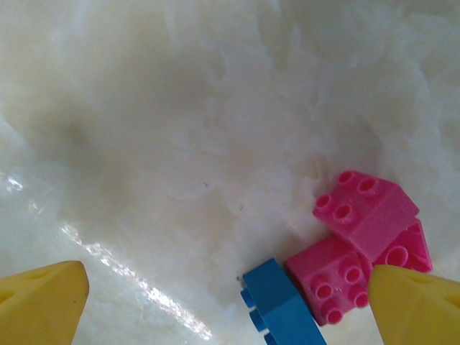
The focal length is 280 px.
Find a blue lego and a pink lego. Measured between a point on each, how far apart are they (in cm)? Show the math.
Blue lego: pixel (280, 312), depth ~ 11.9 cm
Pink lego: pixel (329, 273), depth ~ 13.5 cm
Offset across the image ~ 2.9 cm
Depth offset = 13.5 - 11.9 = 1.6 cm
Distance = sqrt(offset across the image**2 + depth offset**2) = sqrt(2.9**2 + 1.6**2) = 3.3 cm
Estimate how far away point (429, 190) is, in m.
0.16
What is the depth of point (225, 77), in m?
0.13
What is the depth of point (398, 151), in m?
0.15
